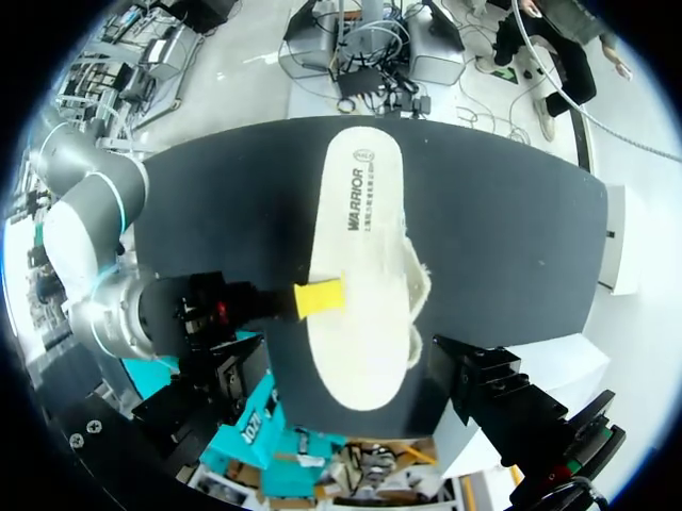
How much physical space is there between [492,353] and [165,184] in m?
0.569

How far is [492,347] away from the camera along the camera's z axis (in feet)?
1.151

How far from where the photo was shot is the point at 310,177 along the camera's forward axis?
0.319 metres

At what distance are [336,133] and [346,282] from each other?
24.3cm

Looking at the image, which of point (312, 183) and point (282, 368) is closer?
point (312, 183)

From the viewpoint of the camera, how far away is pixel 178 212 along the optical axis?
360 mm

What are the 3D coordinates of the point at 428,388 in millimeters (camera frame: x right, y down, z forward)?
(168, 260, 389)

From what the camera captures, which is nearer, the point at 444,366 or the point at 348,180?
the point at 444,366

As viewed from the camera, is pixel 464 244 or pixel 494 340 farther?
pixel 494 340

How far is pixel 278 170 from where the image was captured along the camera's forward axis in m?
0.322

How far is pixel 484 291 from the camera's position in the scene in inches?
12.94

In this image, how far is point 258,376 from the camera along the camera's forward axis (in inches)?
3.47

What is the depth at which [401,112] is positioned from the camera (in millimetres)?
795

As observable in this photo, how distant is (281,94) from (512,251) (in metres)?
1.240

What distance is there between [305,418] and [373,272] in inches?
18.91

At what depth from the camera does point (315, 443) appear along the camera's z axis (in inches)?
39.21

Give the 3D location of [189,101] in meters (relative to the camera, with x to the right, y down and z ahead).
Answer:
(-1.087, -1.103, 0.956)

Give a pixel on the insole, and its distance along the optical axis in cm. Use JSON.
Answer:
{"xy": [363, 267], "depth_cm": 17.6}
